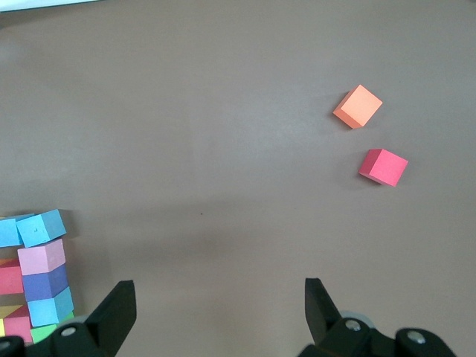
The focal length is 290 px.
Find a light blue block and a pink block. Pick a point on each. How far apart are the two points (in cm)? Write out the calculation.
Light blue block: pixel (48, 312), depth ~ 63.9 cm
Pink block: pixel (382, 166), depth ~ 59.7 cm
Gap in the image plane ~ 79.5 cm
Depth gap = 63.9 - 59.7 = 4.2 cm
Distance = sqrt(gap in the image plane**2 + depth gap**2) = sqrt(79.5**2 + 4.2**2) = 79.6 cm
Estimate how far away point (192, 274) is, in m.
0.686
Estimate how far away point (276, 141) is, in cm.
65.5
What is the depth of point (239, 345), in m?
0.699
